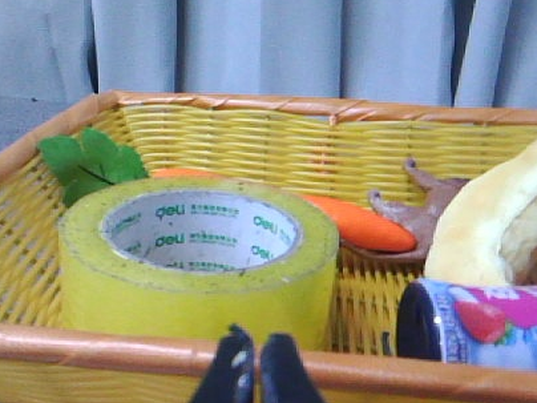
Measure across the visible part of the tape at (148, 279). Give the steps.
Actual size ≈ 10.1 cm
Opposite edges: (61, 247), (335, 269)
Size in the image = √((335 − 61)² + (269 − 247)²) = 275 px
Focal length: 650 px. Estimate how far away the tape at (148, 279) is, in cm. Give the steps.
Distance = focal length × actual size ÷ size in the image = 650 × 10.1 ÷ 275 = 23.9 cm
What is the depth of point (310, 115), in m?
0.422
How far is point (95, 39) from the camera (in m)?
0.623
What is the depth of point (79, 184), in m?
0.337
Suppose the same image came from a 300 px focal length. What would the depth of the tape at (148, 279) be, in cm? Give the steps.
Distance = focal length × actual size ÷ size in the image = 300 × 10.1 ÷ 275 = 11.0 cm
